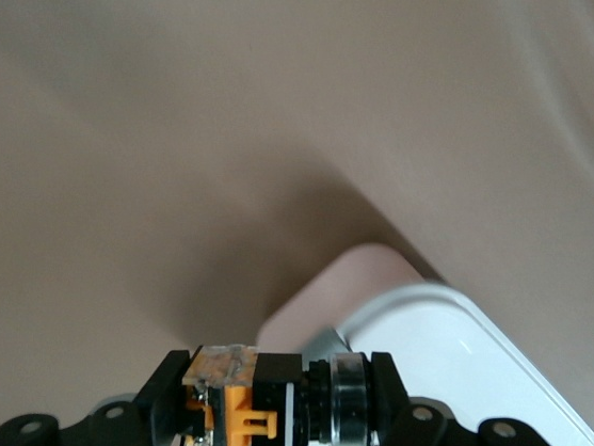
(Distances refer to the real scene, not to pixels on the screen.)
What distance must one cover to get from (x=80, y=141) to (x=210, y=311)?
0.694 feet

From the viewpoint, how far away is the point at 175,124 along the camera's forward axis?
1.237 ft

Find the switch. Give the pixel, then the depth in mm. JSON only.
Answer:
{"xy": [263, 419], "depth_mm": 136}

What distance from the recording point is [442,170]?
0.420 m

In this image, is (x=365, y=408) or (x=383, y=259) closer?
(x=365, y=408)

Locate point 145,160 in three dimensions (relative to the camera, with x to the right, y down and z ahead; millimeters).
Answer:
(-140, -58, 386)

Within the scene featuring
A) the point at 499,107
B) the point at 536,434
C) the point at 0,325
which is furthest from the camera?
the point at 0,325

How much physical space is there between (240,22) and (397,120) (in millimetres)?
167

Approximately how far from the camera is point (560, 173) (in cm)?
43.5

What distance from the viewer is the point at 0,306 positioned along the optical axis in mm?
424

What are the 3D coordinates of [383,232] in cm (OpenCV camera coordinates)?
(9.2, 1.0, 43.8)

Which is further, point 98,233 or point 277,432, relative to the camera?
point 98,233

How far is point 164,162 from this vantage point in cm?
38.8

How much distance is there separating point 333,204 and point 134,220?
0.196 metres

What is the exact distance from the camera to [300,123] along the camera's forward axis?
0.388m

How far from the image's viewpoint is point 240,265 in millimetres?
435

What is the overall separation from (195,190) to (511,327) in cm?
41.1

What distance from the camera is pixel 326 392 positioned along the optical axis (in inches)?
5.49
